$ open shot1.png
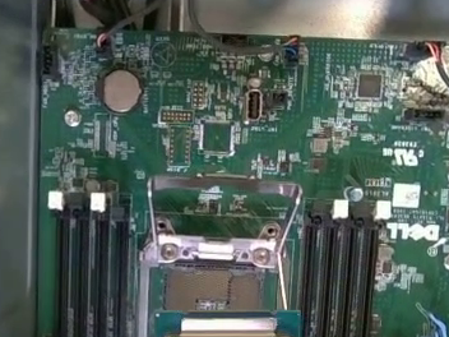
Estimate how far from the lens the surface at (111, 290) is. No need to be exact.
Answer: 249 mm
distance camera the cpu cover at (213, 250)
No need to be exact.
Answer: 245 mm
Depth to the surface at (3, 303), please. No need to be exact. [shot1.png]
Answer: 210 mm
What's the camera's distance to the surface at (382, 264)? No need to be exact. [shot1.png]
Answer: 257 mm
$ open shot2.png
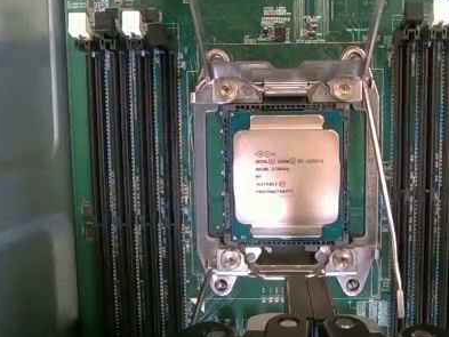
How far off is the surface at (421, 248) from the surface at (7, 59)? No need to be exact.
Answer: 170 mm
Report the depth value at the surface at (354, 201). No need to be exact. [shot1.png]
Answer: 240 mm
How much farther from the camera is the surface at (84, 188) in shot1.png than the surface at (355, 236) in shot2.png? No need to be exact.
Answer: 68 mm
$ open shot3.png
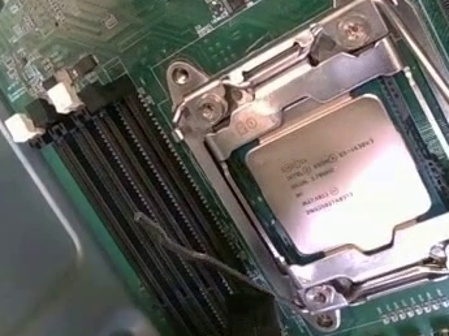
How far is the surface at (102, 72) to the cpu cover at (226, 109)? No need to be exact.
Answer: 44 mm
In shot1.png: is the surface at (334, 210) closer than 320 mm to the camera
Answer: yes
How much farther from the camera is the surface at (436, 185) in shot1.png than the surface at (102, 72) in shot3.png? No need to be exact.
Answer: 96 mm
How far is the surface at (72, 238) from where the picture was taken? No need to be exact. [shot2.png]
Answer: 201 mm
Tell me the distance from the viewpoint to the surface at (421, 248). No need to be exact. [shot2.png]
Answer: 179 mm
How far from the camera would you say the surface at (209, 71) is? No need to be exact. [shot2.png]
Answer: 182 mm
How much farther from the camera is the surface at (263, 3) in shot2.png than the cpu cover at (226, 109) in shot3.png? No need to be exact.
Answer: 30 mm
